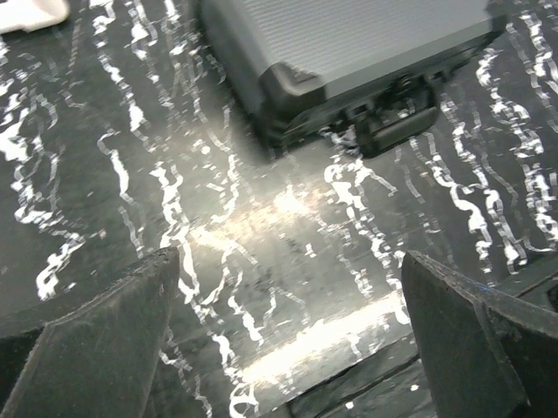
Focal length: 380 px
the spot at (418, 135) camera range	48.8cm
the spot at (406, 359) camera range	41.9cm
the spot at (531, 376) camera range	6.7cm
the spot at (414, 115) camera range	46.5cm
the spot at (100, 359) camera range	9.2cm
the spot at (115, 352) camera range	10.0cm
